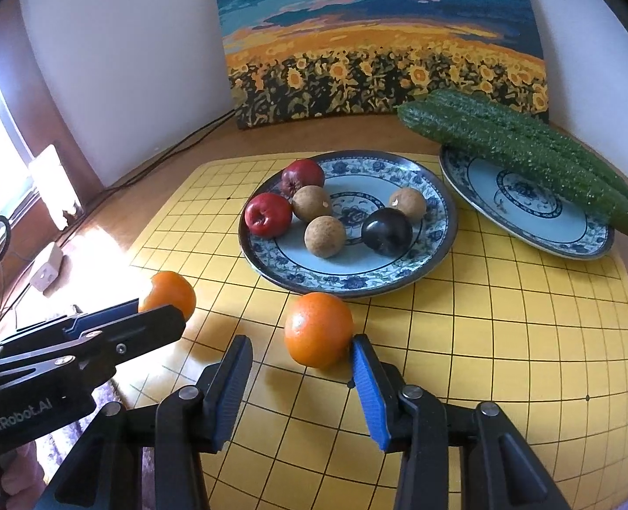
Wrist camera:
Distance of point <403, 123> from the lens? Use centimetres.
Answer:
approx. 21.4 cm
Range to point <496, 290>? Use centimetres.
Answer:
approx. 13.1 cm
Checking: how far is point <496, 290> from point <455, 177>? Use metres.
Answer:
approx. 0.096 m
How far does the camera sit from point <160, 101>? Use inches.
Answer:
approx. 14.6 in
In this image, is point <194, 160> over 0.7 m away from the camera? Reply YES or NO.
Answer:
NO
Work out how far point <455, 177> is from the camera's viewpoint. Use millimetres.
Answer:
approx. 184 mm
